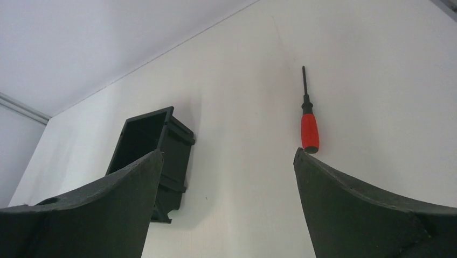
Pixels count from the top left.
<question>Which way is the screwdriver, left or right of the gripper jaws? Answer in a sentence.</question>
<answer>Compared with the jaws, the screwdriver is off to the right.</answer>
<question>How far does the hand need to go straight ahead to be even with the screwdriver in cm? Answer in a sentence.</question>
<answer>In the pointing direction, the distance still to close between the jaws and the screwdriver is 9.8 cm.</answer>
